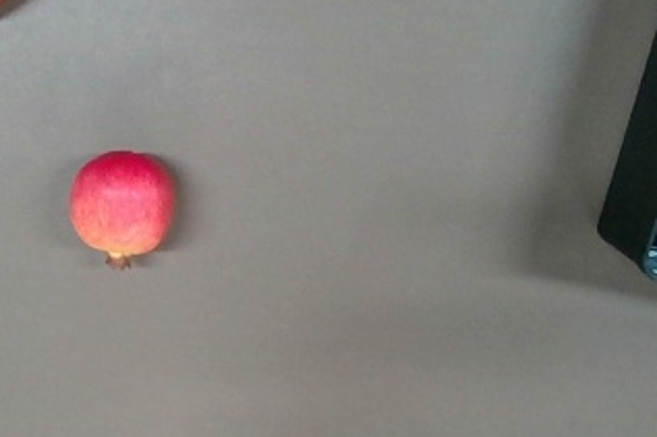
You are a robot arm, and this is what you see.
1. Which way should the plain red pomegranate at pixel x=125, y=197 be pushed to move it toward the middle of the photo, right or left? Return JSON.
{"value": "right"}
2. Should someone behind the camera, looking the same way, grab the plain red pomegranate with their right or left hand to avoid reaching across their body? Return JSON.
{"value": "left"}
